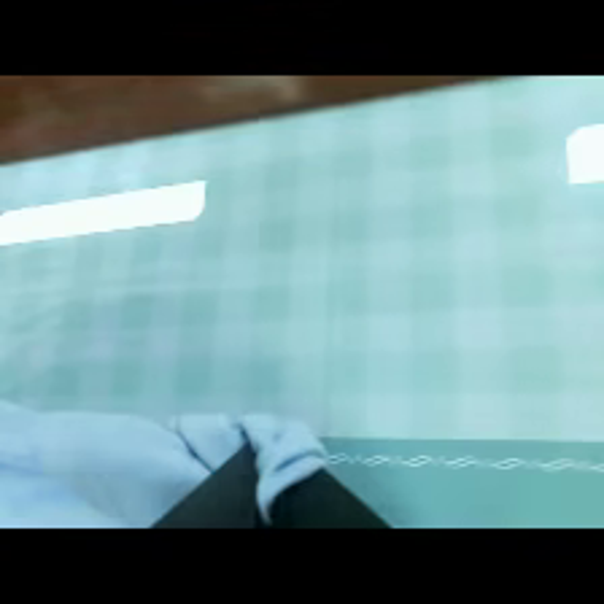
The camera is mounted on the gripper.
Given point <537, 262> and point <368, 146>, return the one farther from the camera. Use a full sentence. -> Of point <537, 262> and point <368, 146>, the one farther from the camera is point <368, 146>.
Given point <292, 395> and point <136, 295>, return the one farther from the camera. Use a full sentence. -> Of point <292, 395> and point <136, 295>, the one farther from the camera is point <136, 295>.
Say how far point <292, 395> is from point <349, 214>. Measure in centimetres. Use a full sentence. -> The actual distance between point <292, 395> and point <349, 214> is close to 19.5 cm.
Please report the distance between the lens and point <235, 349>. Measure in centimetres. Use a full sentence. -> Point <235, 349> sits 61.1 cm from the camera.
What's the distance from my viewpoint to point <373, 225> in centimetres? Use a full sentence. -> Point <373, 225> has a depth from the camera of 61.3 cm.
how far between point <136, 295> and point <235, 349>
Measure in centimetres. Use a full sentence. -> The direct distance between point <136, 295> and point <235, 349> works out to 14.3 cm.
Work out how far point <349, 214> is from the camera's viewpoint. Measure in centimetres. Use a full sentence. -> The distance between the lens and point <349, 214> is 62.8 cm.
